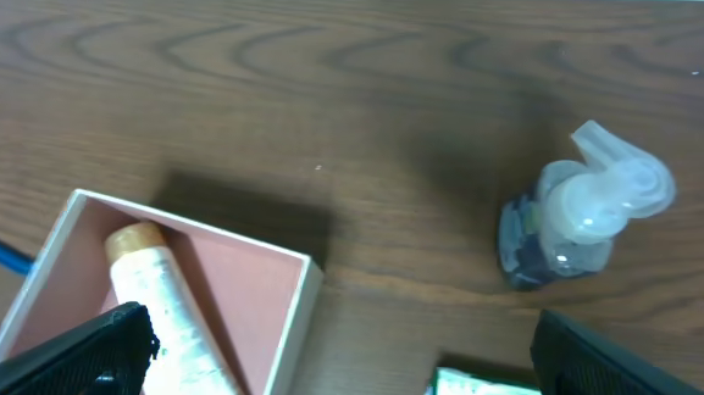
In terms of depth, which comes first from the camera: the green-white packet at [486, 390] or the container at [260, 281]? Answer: green-white packet
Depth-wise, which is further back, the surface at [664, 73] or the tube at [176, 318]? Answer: surface at [664, 73]
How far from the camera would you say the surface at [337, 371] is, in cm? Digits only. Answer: 33.4
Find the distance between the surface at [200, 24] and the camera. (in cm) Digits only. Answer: 45.0
